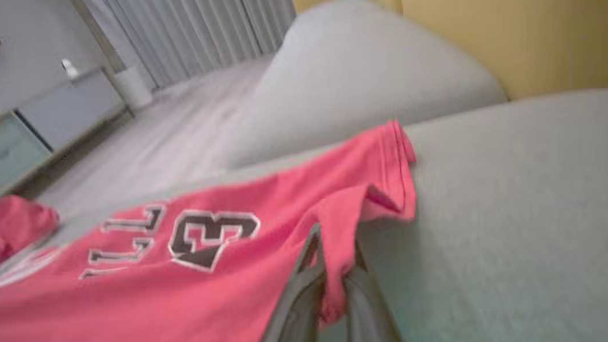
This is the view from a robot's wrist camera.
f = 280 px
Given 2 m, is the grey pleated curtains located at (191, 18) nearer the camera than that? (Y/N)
N
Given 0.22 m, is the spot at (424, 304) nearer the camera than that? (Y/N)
Y
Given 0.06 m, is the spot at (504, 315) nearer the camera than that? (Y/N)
N
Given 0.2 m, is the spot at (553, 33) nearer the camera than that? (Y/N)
N
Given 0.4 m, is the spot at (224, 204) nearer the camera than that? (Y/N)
Y
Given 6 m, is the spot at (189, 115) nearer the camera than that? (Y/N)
Y
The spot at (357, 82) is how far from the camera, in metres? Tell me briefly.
Roughly 0.583 m from the viewpoint.
